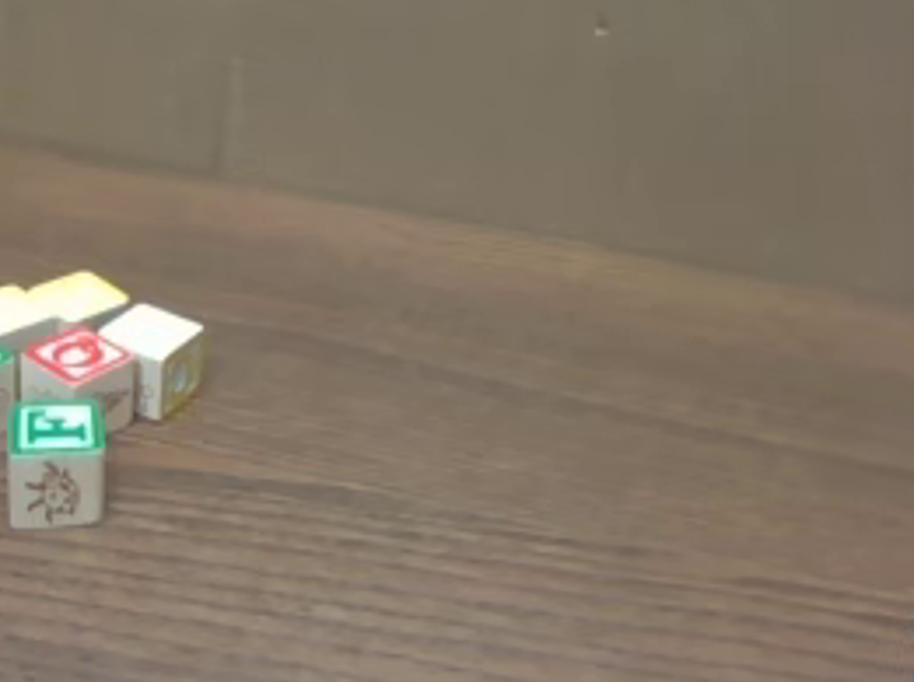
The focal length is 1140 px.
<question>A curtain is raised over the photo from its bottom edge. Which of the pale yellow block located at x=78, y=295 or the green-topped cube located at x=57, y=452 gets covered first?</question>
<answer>the green-topped cube</answer>
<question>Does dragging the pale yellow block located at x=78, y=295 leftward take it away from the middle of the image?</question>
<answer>yes</answer>
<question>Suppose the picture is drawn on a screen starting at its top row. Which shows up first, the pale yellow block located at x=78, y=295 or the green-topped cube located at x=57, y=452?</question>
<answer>the pale yellow block</answer>
